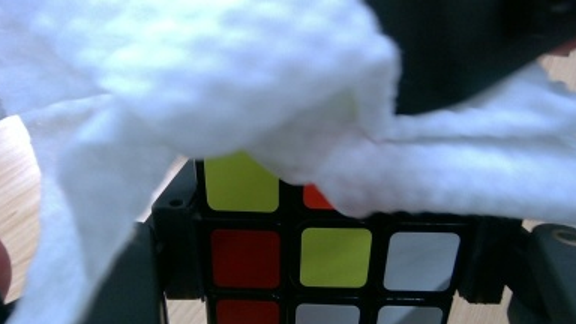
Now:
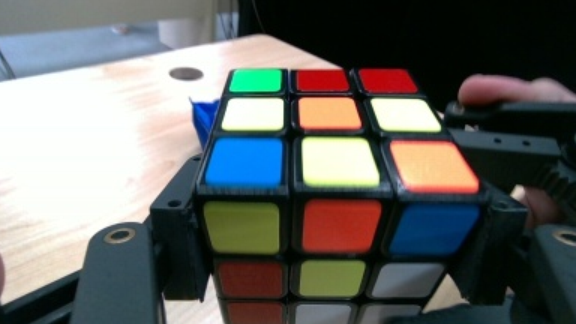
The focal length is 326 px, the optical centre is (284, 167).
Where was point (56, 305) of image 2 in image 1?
on the gripper
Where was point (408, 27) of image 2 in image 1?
out of view
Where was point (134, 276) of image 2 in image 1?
on the gripper
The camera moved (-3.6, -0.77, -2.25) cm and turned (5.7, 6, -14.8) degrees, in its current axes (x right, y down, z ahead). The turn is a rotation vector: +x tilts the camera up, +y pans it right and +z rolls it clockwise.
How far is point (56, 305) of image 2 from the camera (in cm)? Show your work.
Same point in image 1: it moves with the camera, so can't triangulate
Estimated depth ≈ 6.5 cm
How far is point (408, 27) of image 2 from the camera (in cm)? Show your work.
Same point in image 1: out of view, so can't triangulate
Estimated depth ≈ 105.3 cm
